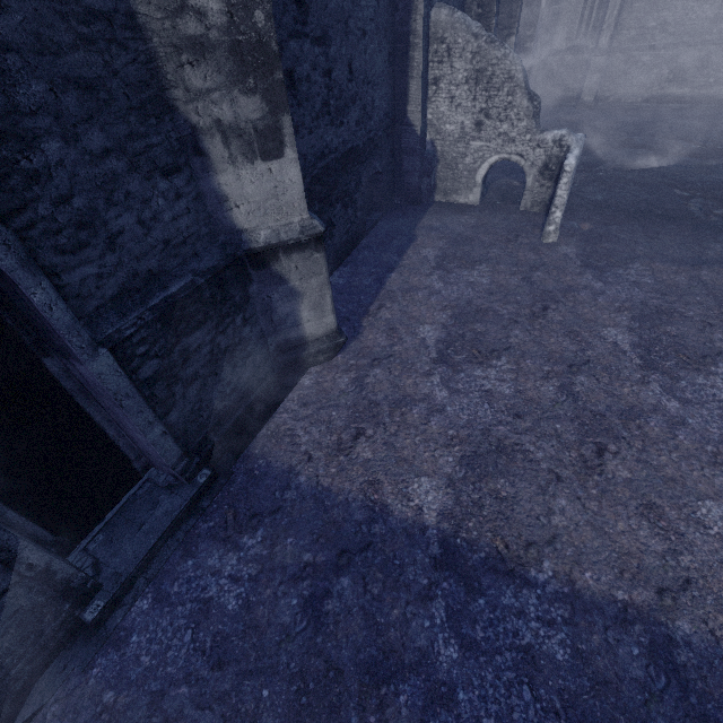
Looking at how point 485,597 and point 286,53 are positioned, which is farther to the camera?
point 286,53

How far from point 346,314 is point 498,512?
15.7 feet

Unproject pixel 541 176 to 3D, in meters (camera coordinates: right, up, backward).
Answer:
(5.04, 5.17, -10.12)

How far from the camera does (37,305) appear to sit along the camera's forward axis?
9.80 ft

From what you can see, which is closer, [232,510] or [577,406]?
[232,510]

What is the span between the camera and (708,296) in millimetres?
7105

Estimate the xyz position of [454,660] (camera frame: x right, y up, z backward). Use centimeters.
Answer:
(89, -285, -345)

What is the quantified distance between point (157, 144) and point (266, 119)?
1261mm

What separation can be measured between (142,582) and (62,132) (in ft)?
15.2

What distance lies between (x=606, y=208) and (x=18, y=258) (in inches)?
507

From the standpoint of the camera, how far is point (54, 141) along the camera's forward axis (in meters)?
3.05

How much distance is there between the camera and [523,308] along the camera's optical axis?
733 cm

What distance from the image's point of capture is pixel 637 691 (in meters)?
3.18

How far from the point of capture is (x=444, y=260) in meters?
9.05

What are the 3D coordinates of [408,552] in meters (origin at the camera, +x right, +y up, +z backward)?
(0.54, -2.21, -4.17)

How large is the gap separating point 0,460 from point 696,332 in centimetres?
994

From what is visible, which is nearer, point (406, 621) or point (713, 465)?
point (406, 621)

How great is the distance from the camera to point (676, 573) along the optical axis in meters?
3.80

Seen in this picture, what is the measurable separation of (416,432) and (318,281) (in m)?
2.79

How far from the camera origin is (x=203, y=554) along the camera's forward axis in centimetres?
436

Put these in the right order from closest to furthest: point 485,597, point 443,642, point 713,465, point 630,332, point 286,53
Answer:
point 443,642 < point 485,597 < point 713,465 < point 286,53 < point 630,332

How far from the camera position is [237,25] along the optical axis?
12.2 ft

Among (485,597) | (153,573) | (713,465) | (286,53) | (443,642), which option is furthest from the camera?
(286,53)
